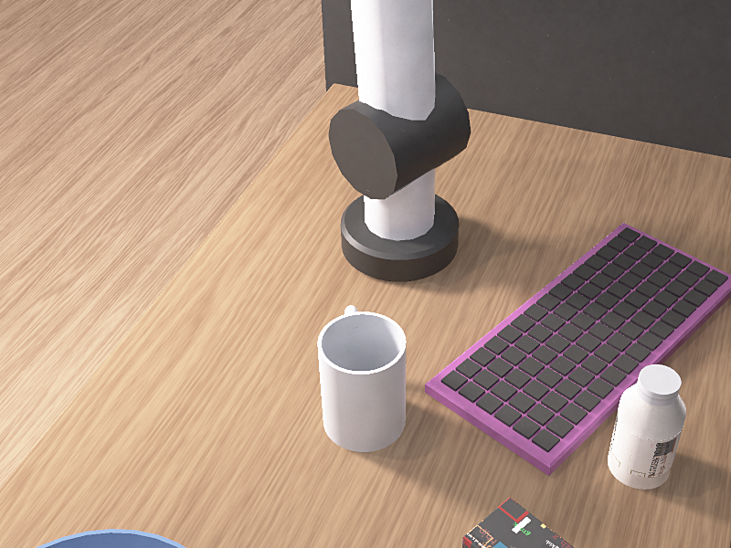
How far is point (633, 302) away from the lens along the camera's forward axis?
0.91m

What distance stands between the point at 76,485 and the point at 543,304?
433 mm

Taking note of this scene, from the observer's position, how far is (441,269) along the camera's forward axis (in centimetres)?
97.2

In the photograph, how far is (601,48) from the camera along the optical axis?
1.09m

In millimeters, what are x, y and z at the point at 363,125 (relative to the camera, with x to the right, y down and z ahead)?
(-2, -130, 873)

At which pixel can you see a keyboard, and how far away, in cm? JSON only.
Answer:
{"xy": [580, 345], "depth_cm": 87.4}

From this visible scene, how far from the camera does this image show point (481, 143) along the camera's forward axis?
3.752 feet

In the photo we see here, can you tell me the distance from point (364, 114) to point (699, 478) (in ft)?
1.33

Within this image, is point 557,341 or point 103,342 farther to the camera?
point 103,342

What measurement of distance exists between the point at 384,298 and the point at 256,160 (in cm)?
149.5

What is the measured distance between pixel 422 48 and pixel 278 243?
0.893 feet

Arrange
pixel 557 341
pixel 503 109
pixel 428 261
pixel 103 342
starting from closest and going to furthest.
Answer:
pixel 557 341
pixel 428 261
pixel 503 109
pixel 103 342

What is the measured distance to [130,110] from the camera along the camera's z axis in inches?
101.31

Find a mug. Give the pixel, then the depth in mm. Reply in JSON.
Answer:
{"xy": [365, 395], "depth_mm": 766}

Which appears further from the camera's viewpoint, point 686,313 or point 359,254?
point 359,254

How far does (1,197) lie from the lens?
7.536ft

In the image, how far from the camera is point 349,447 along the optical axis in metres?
0.81

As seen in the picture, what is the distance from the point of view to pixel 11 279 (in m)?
2.08

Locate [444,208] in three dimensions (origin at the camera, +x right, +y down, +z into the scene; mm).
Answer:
(79, -65, 996)
